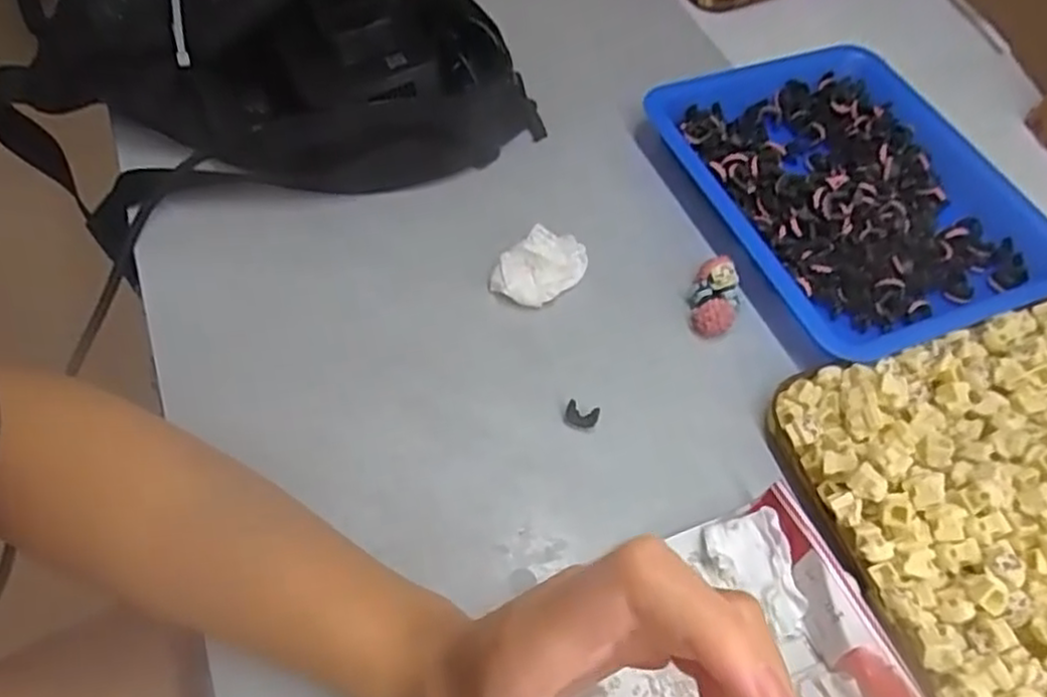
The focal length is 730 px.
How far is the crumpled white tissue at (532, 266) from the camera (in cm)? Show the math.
Endpoints: (557, 234), (521, 306)
Actual size ≈ 4.3 cm
Size in pixels = √((557 − 521)² + (306 − 234)²) = 80 px
Distance from the camera = focal length × actual size / size in pixels = 730 × 4.3 / 80 = 39.2 cm
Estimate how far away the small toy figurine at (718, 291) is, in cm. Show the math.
Endpoints: (722, 254), (710, 339)
Actual size ≈ 4.5 cm
Size in pixels = √((722 − 710)² + (339 − 254)²) = 86 px
Distance from the camera = focal length × actual size / size in pixels = 730 × 4.5 / 86 = 38.2 cm
